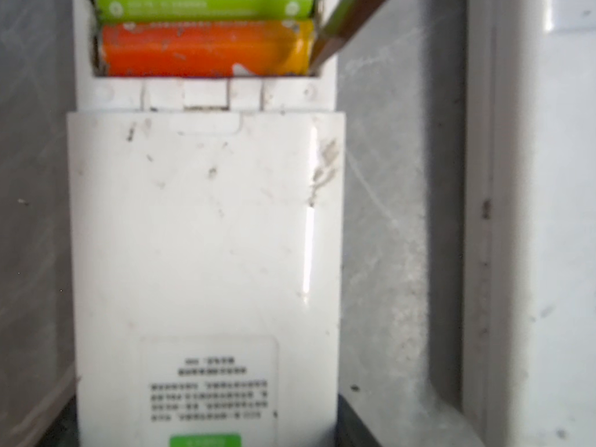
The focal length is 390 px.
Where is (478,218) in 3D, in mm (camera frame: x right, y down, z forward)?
(37, -2, 94)

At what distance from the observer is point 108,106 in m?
0.068

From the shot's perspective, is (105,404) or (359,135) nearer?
(105,404)

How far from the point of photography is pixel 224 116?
72 millimetres

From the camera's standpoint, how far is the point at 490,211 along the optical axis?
0.298ft

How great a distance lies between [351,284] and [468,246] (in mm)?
26

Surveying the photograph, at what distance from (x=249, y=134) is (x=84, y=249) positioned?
0.038 m

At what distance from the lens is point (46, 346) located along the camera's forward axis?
0.092 m

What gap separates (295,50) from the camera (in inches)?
2.95

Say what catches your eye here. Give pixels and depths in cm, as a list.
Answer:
- white remote control (203, 225): 7.3 cm
- orange battery (203, 48): 7.1 cm

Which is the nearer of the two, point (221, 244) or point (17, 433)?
point (221, 244)

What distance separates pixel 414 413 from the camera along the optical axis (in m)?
0.107

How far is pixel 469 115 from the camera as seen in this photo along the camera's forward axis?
0.309 feet

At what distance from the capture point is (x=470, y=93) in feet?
0.305

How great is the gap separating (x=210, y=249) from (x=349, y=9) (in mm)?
46

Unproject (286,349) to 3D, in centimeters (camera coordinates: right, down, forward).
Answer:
(-0.3, 2.3, 8.1)
